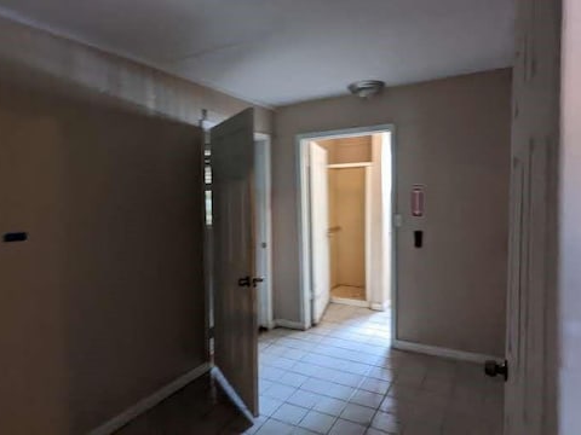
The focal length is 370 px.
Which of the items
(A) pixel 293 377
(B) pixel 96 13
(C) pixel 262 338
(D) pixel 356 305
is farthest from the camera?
(D) pixel 356 305

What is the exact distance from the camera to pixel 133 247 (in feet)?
7.62

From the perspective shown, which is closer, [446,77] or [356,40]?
[356,40]

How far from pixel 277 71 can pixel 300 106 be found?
0.92m

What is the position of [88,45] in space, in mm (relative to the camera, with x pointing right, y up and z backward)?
(-1126, 963, -2052)

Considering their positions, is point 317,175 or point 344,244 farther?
point 344,244

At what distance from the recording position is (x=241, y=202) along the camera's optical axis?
239cm

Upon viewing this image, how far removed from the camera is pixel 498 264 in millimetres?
2850

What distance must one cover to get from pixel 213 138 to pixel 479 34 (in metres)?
1.81

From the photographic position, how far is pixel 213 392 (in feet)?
8.57

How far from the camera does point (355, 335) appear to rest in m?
3.62

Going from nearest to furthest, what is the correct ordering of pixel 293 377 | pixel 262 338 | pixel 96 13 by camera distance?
1. pixel 96 13
2. pixel 293 377
3. pixel 262 338

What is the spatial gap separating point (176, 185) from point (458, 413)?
237 cm

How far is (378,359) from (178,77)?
2682 millimetres

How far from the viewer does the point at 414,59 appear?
98.8 inches

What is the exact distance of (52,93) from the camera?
6.17 feet

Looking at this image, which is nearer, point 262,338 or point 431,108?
point 431,108

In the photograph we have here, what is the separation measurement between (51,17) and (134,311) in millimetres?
1666

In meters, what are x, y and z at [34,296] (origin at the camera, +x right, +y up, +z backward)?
(-1.28, -0.40, -1.83)

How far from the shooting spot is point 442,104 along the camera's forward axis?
2961 mm

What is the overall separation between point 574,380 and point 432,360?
9.78 feet

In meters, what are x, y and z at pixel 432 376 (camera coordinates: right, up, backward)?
(1.05, -1.18, -2.79)

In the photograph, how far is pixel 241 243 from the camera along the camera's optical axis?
2417 millimetres
